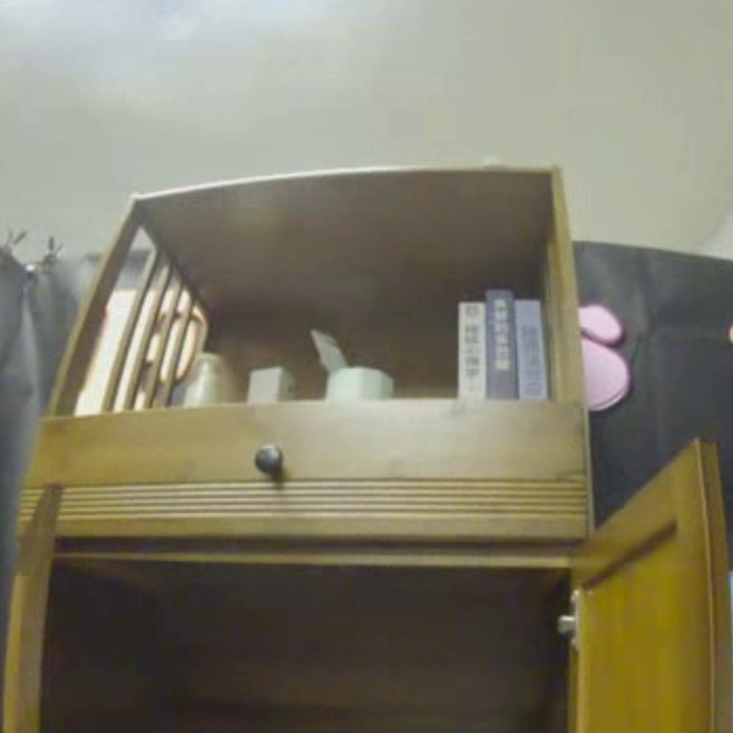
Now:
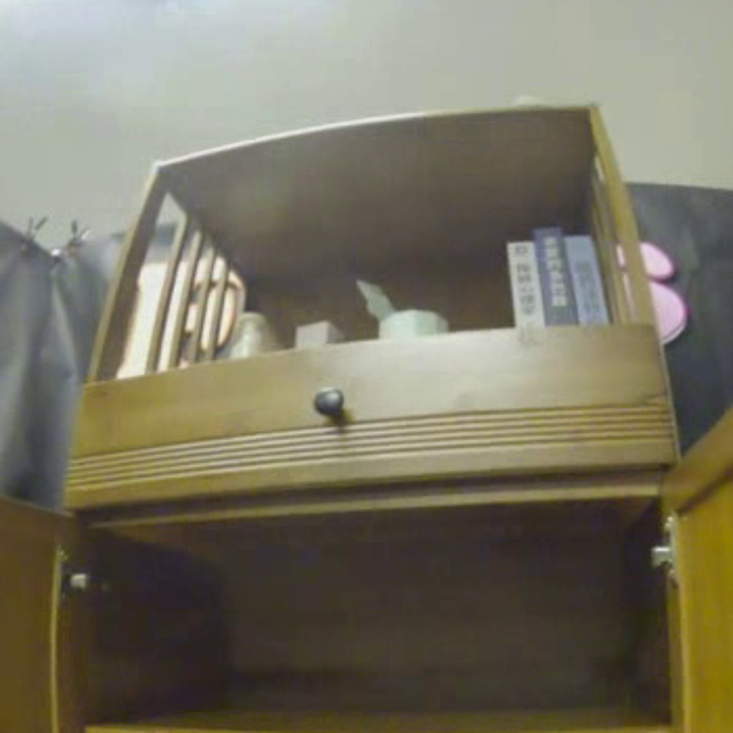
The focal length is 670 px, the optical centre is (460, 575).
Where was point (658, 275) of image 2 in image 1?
[606, 339]
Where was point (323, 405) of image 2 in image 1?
[263, 462]
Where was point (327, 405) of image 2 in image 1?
[267, 462]
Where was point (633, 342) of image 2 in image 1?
[559, 419]
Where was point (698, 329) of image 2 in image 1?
[639, 395]
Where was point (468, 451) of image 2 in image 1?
[393, 515]
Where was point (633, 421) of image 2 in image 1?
[550, 497]
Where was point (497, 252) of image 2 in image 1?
[450, 310]
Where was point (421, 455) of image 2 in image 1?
[352, 516]
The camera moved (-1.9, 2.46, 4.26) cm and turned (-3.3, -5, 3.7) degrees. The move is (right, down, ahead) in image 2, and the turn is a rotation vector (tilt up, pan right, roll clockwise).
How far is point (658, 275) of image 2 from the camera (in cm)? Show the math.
Match in image 1: (606, 339)
Lens distortion: too large to triangulate
Estimated depth ≈ 104.4 cm
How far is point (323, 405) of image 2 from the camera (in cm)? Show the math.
Match in image 1: (263, 462)
Lens distortion: too large to triangulate
Estimated depth ≈ 54.6 cm
